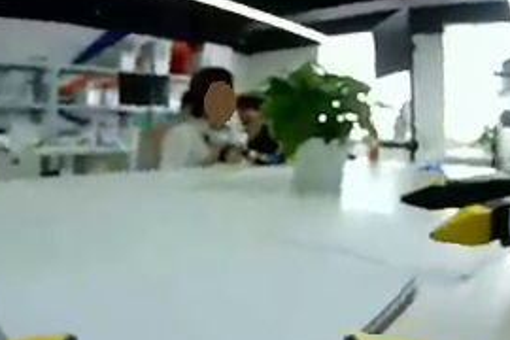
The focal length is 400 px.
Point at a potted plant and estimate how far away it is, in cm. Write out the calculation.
Position in the image: (314, 108)
Endpoints: (302, 66), (343, 165)
Size in pixels = √((343 − 302)² + (165 − 66)²) = 107 px
Real size ≈ 26.9 cm
Depth = focal length × real size / size in pixels = 400 × 26.9 / 107 = 100.6 cm
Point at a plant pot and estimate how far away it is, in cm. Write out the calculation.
Position in the image: (320, 163)
Endpoints: (293, 165), (344, 168)
Size in pixels = √((344 − 293)² + (168 − 165)²) = 51 px
Real size ≈ 13.0 cm
Depth = focal length × real size / size in pixels = 400 × 13.0 / 51 = 102.0 cm
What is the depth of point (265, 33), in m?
6.297
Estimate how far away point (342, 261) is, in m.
0.373
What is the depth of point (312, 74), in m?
0.946
